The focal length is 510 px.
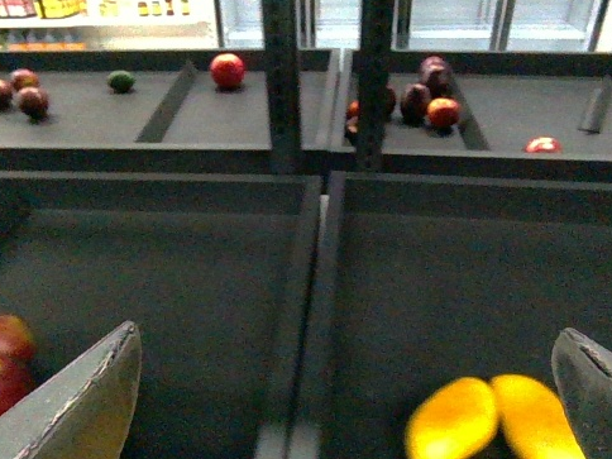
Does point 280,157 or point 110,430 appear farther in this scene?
point 280,157

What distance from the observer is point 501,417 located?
501 millimetres

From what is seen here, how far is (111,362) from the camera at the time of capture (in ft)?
0.28

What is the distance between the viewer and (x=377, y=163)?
868 millimetres

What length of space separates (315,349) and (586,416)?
1.550 ft

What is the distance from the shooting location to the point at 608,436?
0.278ft

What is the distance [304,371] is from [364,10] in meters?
0.52

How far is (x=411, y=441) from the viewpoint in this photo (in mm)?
486

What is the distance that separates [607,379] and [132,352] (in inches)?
3.33

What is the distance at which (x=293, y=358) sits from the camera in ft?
1.77

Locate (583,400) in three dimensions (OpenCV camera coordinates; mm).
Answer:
(51, 31, 92)

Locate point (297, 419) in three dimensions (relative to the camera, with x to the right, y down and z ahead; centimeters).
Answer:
(-0.8, 17.9, 47.3)

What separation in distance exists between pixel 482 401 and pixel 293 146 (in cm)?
51.5

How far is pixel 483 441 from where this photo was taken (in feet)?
1.59

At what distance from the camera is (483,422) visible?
0.48 m
